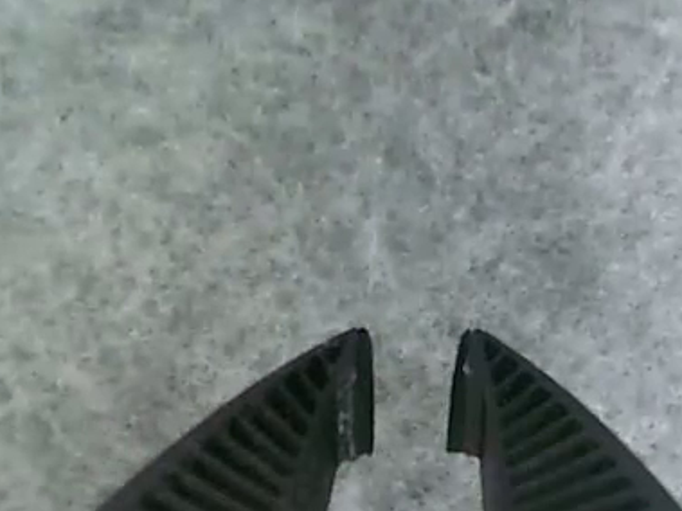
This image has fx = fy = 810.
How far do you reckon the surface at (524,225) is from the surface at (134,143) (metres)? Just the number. 0.062
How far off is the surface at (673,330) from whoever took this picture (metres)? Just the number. 0.130
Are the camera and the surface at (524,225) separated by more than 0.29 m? no
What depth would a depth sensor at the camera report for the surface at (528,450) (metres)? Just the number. 0.099
